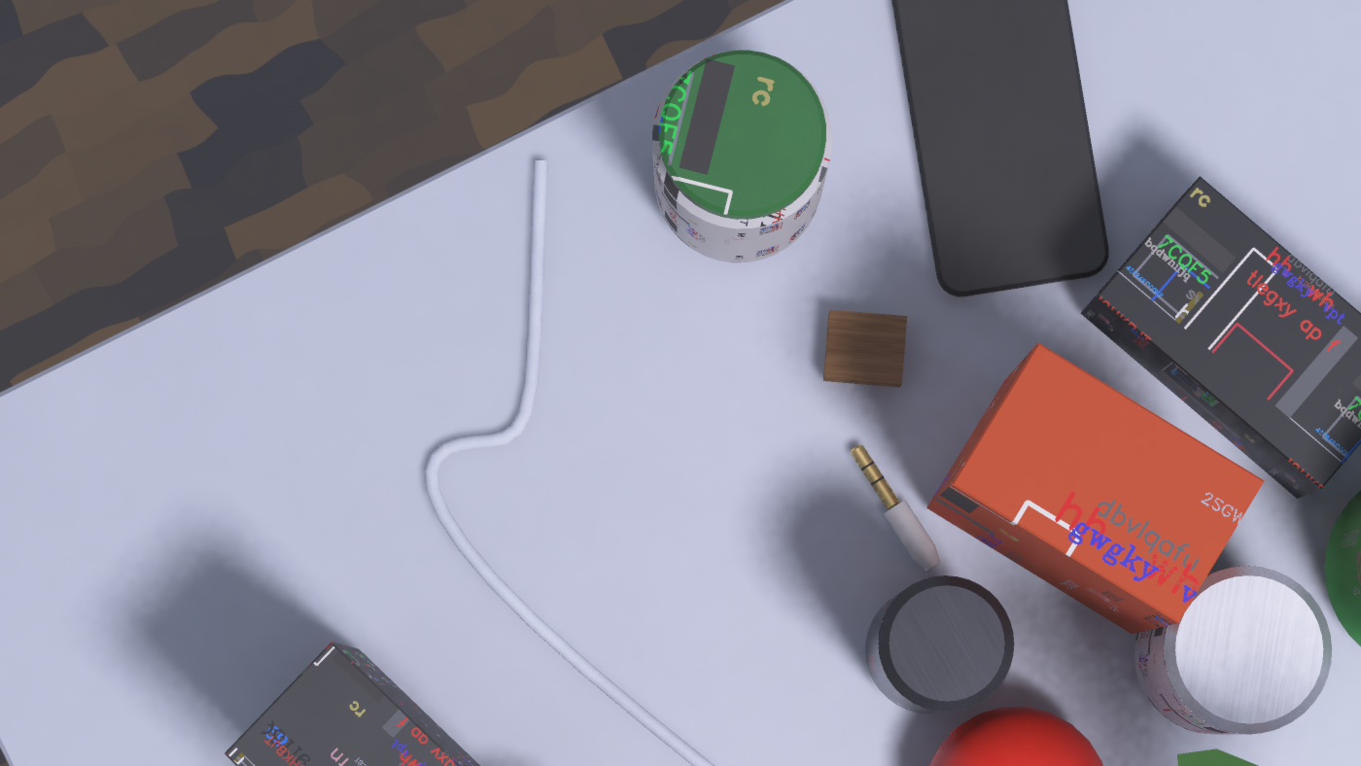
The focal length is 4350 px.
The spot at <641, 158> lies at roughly 1.85 m from the camera.
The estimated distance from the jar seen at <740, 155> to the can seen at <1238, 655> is 0.28 m.
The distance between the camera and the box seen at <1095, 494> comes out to 1.66 m.
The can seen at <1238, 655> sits 1.71 m from the camera.
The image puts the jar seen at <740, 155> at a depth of 1.69 m.
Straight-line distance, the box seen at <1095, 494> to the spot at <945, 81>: 0.25 m.
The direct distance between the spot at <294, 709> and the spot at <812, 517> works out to 0.26 m.
